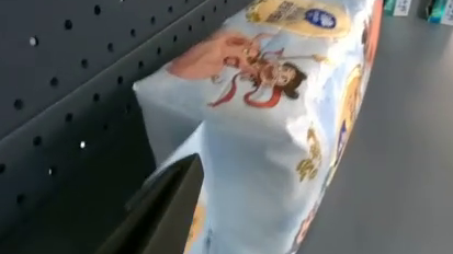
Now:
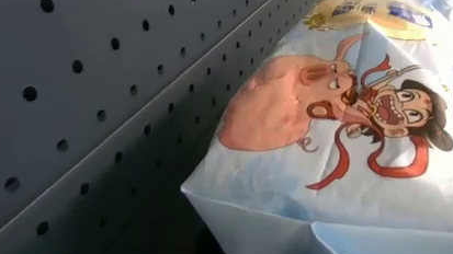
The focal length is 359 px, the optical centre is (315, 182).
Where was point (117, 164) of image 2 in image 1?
[95, 103]
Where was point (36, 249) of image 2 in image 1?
[32, 155]
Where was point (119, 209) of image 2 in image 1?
[94, 138]
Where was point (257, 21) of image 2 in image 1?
out of view
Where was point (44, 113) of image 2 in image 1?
[42, 56]
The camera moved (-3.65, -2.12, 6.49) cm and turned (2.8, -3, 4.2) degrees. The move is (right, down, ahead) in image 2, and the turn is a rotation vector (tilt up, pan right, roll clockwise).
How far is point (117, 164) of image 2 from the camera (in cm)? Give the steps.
Match in image 1: (95, 103)
Lens distortion: small
Without the rotation = (95, 103) rotated by (-2.8, 3, -4.2) degrees = (117, 138)
Shift in y = 138 - 164 = -26 px
Pixels from centre = 138 - 182 = -44 px
Depth = (focal length * move down - pixels from centre * move ahead) / shift = (359 * (-2.12) - (-44) * 6.49) / (-26) = (-761.08 - (-285.56)) / (-26) = -475.52 / (-26) = 18.3 cm
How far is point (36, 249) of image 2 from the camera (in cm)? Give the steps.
Match in image 1: (32, 155)
Lens distortion: small
Without the rotation = (32, 155) rotated by (-2.8, 3, -4.2) degrees = (61, 193)
Shift in y = 193 - 249 = -56 px
Pixels from centre = 193 - 182 = 11 px
Depth = (focal length * move down - pixels from centre * move ahead) / shift = (359 * (-2.12) - 11 * 6.49) / (-56) = (-761.08 - 71.39) / (-56) = -832.47 / (-56) = 14.9 cm
